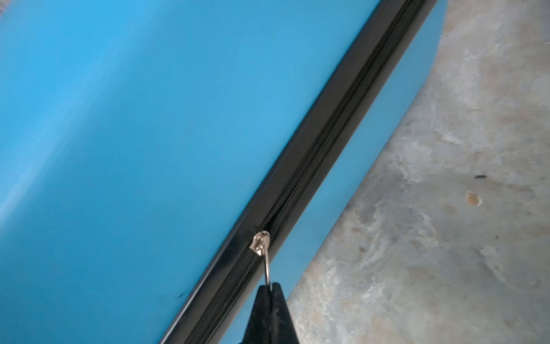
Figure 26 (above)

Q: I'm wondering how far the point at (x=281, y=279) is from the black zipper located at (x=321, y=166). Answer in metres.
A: The actual distance between the black zipper located at (x=321, y=166) and the point at (x=281, y=279) is close to 0.100 meters.
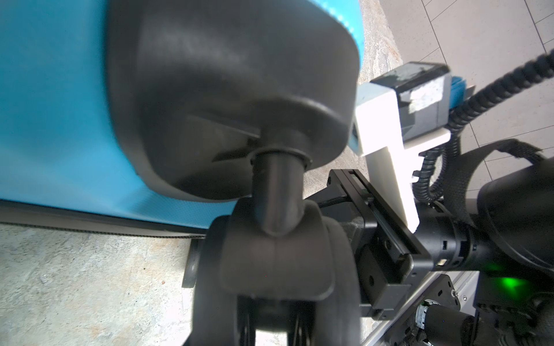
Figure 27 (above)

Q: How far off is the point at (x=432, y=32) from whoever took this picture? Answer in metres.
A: The camera sees the point at (x=432, y=32) at a depth of 0.499 meters.
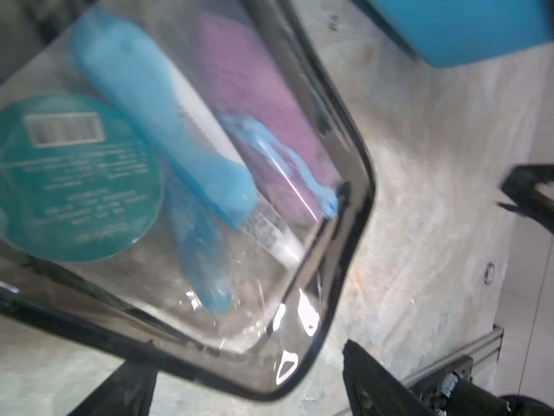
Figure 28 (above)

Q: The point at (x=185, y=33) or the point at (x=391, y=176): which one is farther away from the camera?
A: From the camera's viewpoint, the farther of the point at (x=185, y=33) and the point at (x=391, y=176) is the point at (x=391, y=176).
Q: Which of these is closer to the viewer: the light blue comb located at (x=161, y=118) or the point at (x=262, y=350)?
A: The light blue comb located at (x=161, y=118) and the point at (x=262, y=350) differ in depth, and the closer of them is the light blue comb located at (x=161, y=118).
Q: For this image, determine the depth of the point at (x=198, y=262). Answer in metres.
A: The distance from the camera to the point at (x=198, y=262) is 0.132 meters.
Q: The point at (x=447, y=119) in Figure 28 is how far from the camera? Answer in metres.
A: The point at (x=447, y=119) in Figure 28 appears at a camera distance of 0.293 meters.
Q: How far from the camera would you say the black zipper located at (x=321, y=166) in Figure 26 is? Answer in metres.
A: The black zipper located at (x=321, y=166) in Figure 26 lies at roughly 0.102 meters from the camera.
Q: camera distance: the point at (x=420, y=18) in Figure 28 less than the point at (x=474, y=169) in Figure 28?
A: Yep
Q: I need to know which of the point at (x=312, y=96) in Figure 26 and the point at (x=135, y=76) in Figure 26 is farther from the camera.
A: Between the point at (x=312, y=96) in Figure 26 and the point at (x=135, y=76) in Figure 26, the object deeper in the scene is the point at (x=312, y=96) in Figure 26.
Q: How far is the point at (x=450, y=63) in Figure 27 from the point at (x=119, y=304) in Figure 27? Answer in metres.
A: The 3D distance between the point at (x=450, y=63) in Figure 27 and the point at (x=119, y=304) in Figure 27 comes to 0.784 meters.
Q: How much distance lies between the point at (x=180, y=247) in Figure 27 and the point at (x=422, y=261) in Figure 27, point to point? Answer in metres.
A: Straight-line distance, the point at (x=180, y=247) in Figure 27 to the point at (x=422, y=261) in Figure 27: 0.230 meters.
